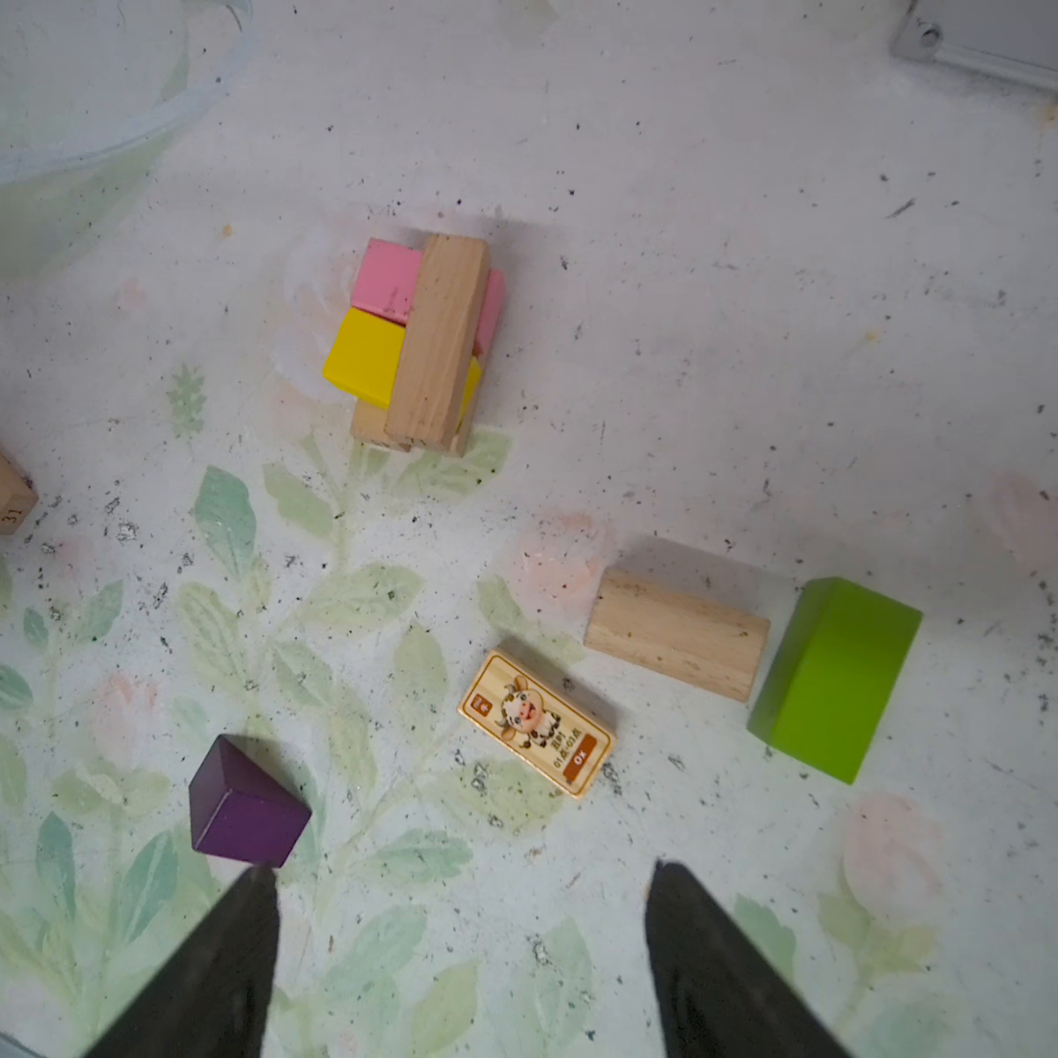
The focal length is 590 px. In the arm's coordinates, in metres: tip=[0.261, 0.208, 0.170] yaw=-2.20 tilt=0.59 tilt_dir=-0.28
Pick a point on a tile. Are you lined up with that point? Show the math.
Tile: pixel (535, 724)
Going straight down, the gripper lands at: (540, 726)
Offset right in the image ≈ -0.001 m
Offset up in the image ≈ 0.000 m
Image right, in the arm's axes = (cos(yaw), sin(yaw)) = (cos(-2.20), sin(-2.20)) = (-0.589, -0.808)
Image up, in the arm's axes = (-sin(yaw), cos(yaw)) = (0.808, -0.589)
Move = offset right × image right + offset up × image up = -0.001 × (-0.589, -0.808) + 0.000 × (0.808, -0.589) = (0.001, 0.001) m
New position = tip + move = (0.261, 0.208) + (0.001, 0.001) = (0.262, 0.209) m
Length of the move = √(0.001² + 0.001²) = 0.001 m
Lined up (within 0.02 m)? 0.001 < 0.02, so yes
